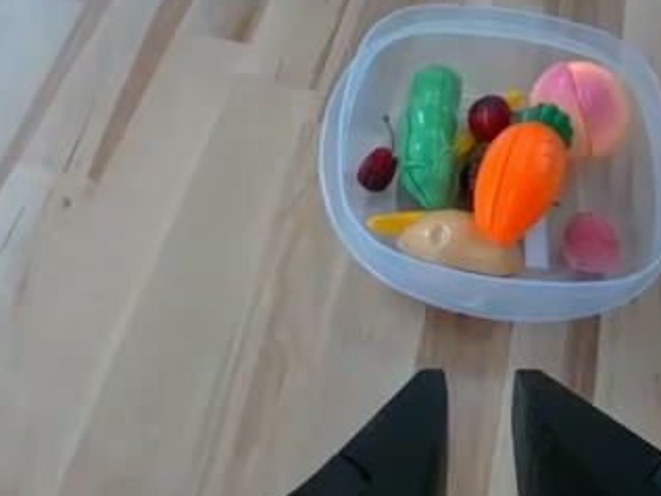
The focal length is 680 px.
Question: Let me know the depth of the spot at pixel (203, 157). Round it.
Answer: 37 cm

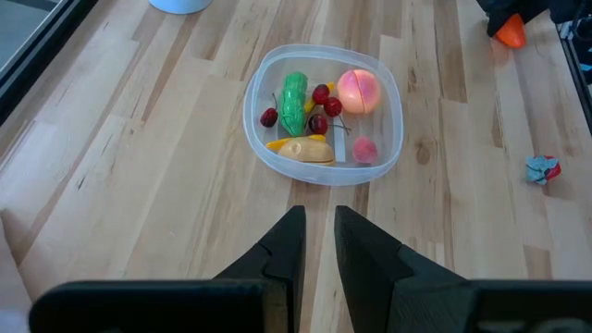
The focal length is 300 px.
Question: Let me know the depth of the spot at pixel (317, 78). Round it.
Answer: 37 cm

